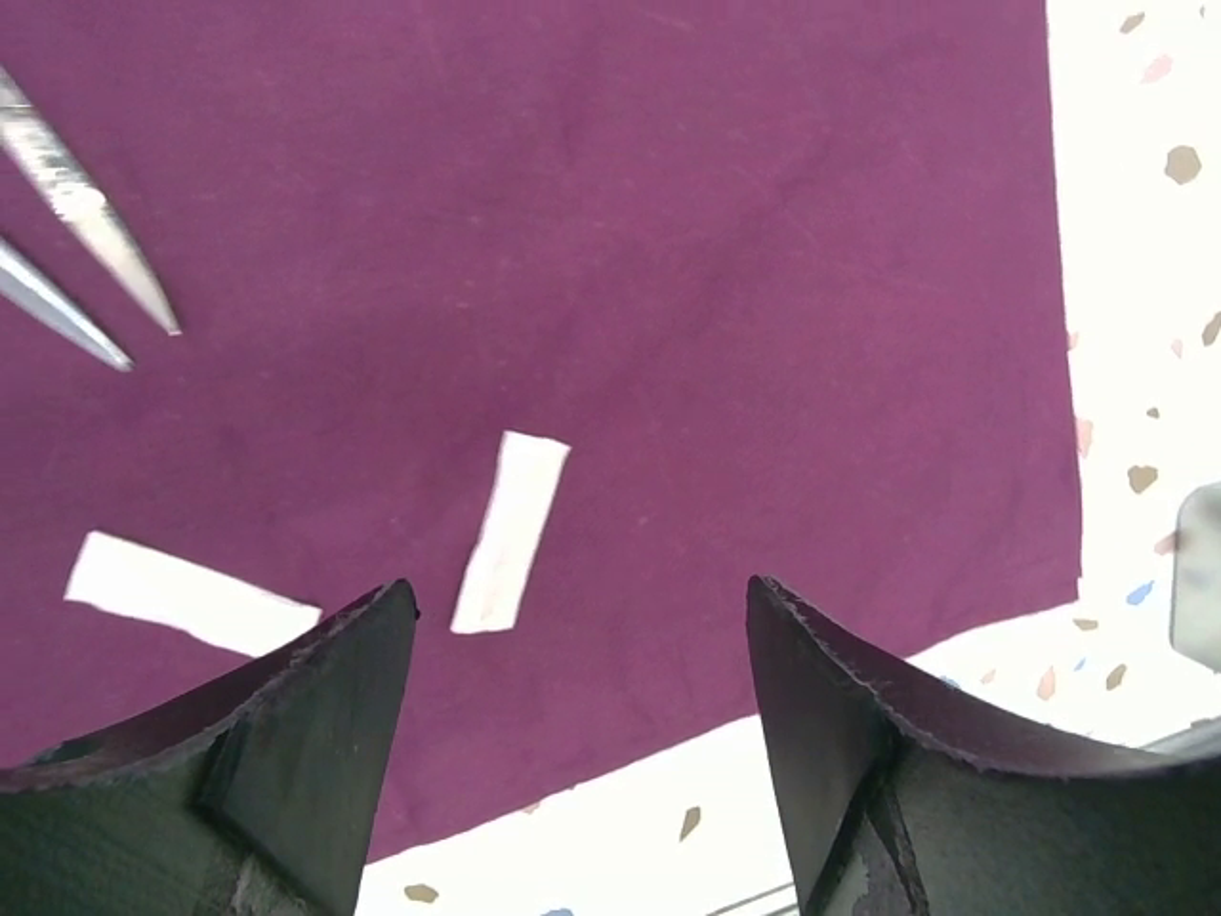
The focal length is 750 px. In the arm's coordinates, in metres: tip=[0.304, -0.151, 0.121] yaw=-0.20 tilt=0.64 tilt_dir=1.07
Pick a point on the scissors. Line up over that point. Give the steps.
Scissors: pixel (41, 153)
Spot straight below the gripper: (524, 467)
Offset right in the picture ~ -0.127 m
Offset up in the picture ~ 0.092 m
Picture right, in the arm's axes = (cos(yaw), sin(yaw)) = (cos(-0.20), sin(-0.20)) = (0.980, -0.199)
Picture up, in the arm's axes = (-sin(yaw), cos(yaw)) = (0.199, 0.980)
Move = offset right * picture right + offset up * picture up = -0.127 * (0.980, -0.199) + 0.092 * (0.199, 0.980) = (-0.106, 0.115) m
Goal = tip + move = (0.304, -0.151) + (-0.106, 0.115) = (0.198, -0.036) m
Distance to move = sqrt((-0.106)**2 + 0.115**2) = 0.156 m
Already lined up (within 0.02 m)? 0.156 >= 0.02, so no
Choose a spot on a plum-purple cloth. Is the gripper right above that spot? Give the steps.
Plum-purple cloth: pixel (731, 249)
Spot straight below the gripper: (524, 467)
Offset right in the picture ~ 0.071 m
Offset up in the picture ~ 0.072 m
Picture right, in the arm's axes = (cos(yaw), sin(yaw)) = (cos(-0.20), sin(-0.20)) = (0.980, -0.199)
Picture up, in the arm's axes = (-sin(yaw), cos(yaw)) = (0.199, 0.980)
Move = offset right * picture right + offset up * picture up = 0.071 * (0.980, -0.199) + 0.072 * (0.199, 0.980) = (0.084, 0.056) m
Goal = tip + move = (0.304, -0.151) + (0.084, 0.056) = (0.388, -0.095) m
Distance to move = sqrt(0.084**2 + 0.056**2) = 0.101 m
Lined up (within 0.02 m)? 0.101 >= 0.02, so no
